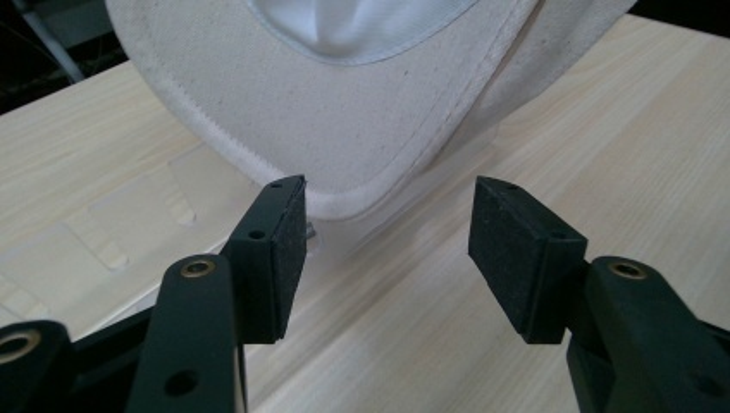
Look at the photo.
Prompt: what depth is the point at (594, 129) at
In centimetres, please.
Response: About 26.0 centimeters.

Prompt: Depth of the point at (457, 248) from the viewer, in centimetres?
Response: About 21.1 centimeters.

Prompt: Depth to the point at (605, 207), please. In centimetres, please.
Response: I'd estimate 21.9 centimeters.

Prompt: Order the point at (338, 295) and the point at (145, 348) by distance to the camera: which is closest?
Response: The point at (145, 348) is nearer the lens.

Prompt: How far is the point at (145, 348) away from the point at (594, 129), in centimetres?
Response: About 29.2 centimeters apart.

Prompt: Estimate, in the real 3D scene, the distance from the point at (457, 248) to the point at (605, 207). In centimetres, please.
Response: approx 9.3 centimeters

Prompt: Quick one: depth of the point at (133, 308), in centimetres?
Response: I'd estimate 19.8 centimeters.

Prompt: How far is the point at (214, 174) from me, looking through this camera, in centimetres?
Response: Roughly 19.8 centimeters from the viewpoint.

